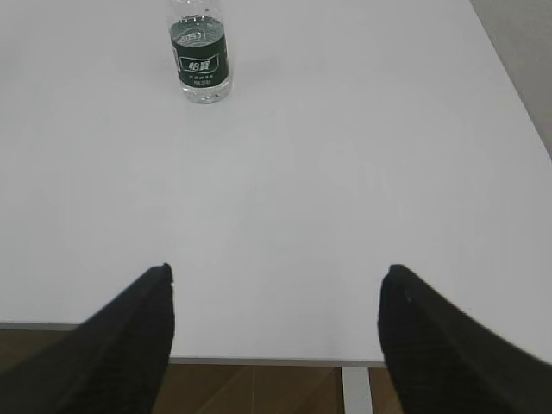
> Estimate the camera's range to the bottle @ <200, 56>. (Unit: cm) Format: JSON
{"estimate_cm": 46.3}
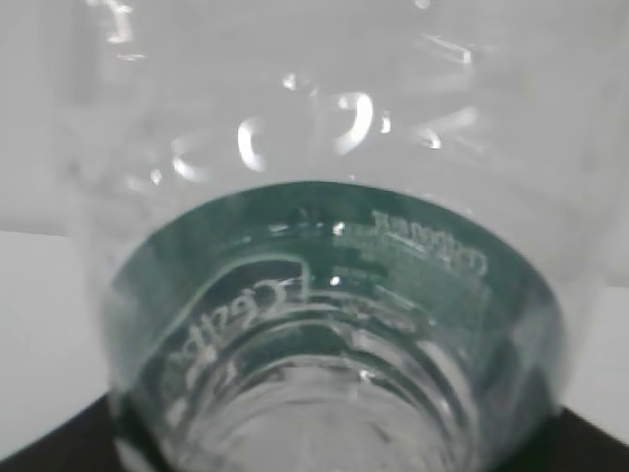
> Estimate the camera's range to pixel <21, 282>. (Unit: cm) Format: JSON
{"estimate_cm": 41.3}
